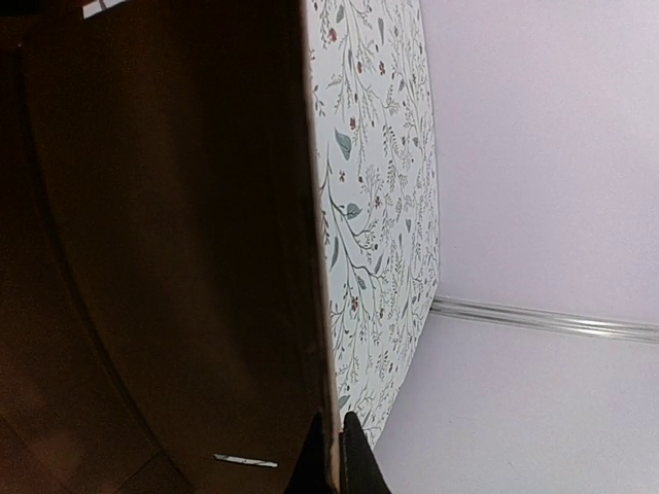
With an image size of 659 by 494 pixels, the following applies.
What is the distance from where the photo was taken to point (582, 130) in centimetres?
45.3

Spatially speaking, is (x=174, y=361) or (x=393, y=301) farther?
(x=393, y=301)

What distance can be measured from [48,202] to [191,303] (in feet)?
0.22

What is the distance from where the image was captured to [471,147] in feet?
1.86

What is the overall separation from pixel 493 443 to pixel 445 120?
563mm

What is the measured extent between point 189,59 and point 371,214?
285 millimetres

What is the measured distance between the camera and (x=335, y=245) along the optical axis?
28.2cm

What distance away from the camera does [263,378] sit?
0.10 meters

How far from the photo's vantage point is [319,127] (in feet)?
0.79

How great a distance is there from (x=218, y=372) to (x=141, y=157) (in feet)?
0.24

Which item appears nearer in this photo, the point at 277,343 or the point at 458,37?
the point at 277,343

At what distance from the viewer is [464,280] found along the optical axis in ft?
2.42

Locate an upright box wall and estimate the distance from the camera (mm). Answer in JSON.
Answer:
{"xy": [154, 257], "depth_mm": 98}

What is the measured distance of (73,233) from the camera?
10.0cm

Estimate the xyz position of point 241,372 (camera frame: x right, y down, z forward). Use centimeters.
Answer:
(-2.9, 4.1, 10.6)

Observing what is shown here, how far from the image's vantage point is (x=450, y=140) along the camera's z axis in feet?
1.90

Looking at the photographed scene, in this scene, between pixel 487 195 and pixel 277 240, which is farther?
pixel 487 195

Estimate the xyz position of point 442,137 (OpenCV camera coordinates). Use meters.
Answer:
(0.197, -0.191, 0.583)
